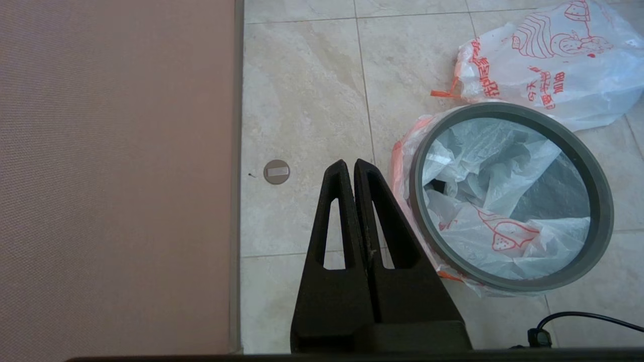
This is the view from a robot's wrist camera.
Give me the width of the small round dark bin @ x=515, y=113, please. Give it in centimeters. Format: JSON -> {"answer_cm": 25.8}
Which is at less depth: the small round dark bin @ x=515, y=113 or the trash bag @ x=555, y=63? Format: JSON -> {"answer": "small round dark bin"}
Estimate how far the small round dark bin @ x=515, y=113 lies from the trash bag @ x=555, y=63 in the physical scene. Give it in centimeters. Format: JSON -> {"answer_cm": 40.3}
